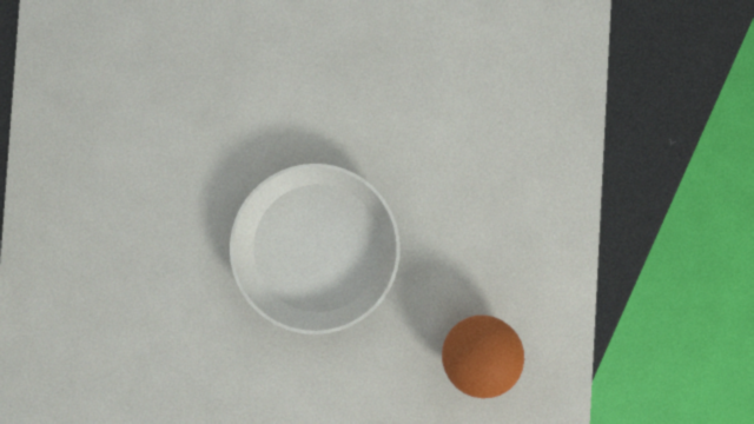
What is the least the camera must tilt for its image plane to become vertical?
88°
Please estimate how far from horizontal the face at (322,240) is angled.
0°
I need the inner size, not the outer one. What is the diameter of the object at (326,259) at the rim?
86 millimeters
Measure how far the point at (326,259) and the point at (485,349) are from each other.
100 millimeters
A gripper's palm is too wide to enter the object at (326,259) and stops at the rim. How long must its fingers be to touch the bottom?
16 millimeters
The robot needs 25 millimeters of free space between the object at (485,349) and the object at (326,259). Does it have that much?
yes
